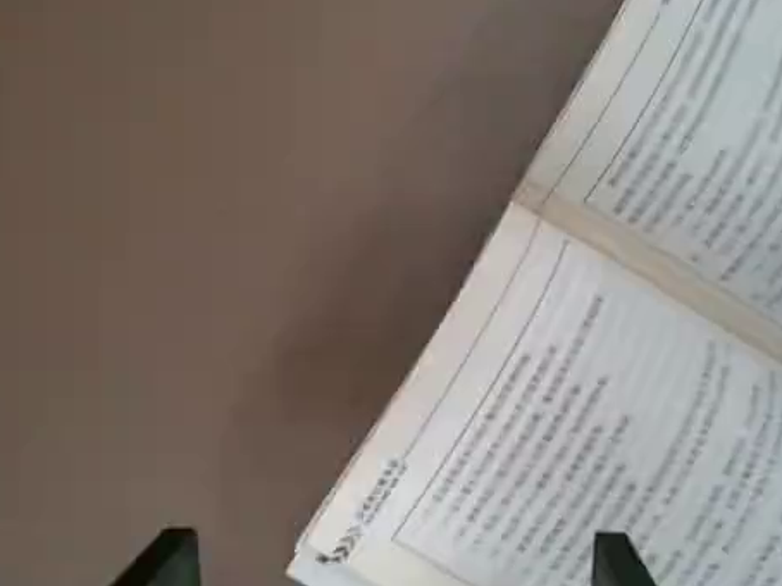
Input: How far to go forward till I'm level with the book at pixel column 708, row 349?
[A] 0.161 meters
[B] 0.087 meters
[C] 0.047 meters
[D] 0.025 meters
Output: [B]
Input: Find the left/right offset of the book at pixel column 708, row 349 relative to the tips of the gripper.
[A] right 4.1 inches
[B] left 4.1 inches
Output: [A]
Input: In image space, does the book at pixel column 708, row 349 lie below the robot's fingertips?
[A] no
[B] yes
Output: [A]
